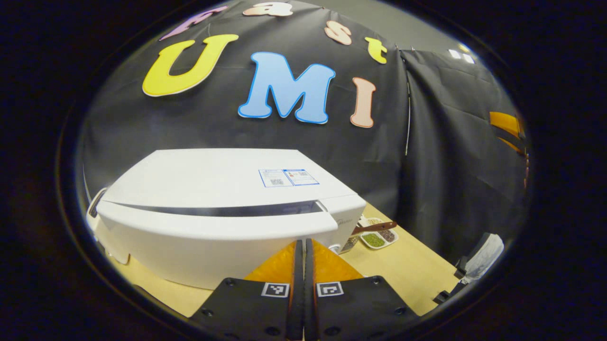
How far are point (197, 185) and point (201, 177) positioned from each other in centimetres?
2.6

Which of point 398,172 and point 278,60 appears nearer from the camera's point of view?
point 278,60

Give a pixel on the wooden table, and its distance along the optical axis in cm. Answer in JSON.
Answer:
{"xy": [407, 270], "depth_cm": 30.9}

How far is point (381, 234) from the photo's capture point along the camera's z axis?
18.88 inches

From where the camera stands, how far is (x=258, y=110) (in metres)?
0.472

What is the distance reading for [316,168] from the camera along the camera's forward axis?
316mm

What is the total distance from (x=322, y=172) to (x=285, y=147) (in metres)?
0.313

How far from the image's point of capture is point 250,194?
19.0 cm

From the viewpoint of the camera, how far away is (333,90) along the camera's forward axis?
56.1cm

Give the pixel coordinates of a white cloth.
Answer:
(483, 253)

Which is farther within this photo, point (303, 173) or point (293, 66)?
point (293, 66)

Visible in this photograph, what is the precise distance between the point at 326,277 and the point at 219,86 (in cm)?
57.4

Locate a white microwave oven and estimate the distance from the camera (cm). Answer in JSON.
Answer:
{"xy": [223, 180], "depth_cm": 20.9}

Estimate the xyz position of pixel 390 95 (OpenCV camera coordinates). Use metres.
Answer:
(0.543, -0.545, 0.706)

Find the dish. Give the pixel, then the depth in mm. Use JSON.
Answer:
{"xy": [377, 237], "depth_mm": 468}

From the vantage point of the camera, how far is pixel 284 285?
0.063m

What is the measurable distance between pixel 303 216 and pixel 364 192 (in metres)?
0.749

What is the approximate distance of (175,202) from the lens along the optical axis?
133mm

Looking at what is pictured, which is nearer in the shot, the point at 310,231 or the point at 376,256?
the point at 310,231

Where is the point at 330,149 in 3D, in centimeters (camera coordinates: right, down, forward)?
(12.4, -12.2, 66.4)

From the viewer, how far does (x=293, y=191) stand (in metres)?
0.216
